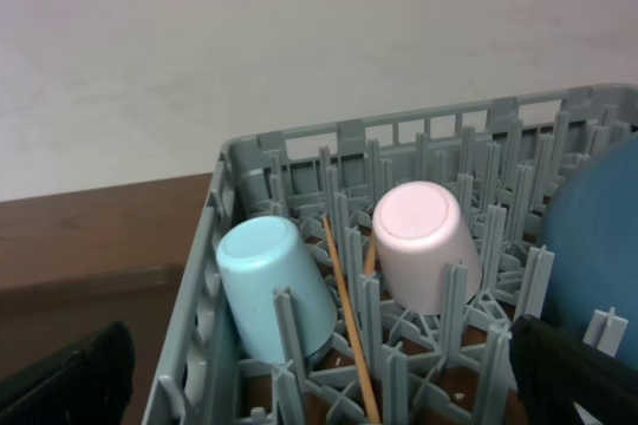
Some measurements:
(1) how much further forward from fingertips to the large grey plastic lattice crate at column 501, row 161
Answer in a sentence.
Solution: For the fingertips to be even with the large grey plastic lattice crate at column 501, row 161, the arm must advance 37.8 centimeters.
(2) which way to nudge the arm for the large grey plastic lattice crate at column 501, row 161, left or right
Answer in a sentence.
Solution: The large grey plastic lattice crate at column 501, row 161 is positioned to the gripper's right.
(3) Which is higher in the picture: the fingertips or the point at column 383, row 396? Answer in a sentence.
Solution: The fingertips are higher in the picture.
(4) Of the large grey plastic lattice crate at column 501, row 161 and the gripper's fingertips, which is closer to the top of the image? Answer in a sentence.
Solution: The large grey plastic lattice crate at column 501, row 161 is closer to the top edge than the gripper's fingertips.
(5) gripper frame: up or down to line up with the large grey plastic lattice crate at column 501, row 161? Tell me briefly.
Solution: It's down in the gripper's frame.
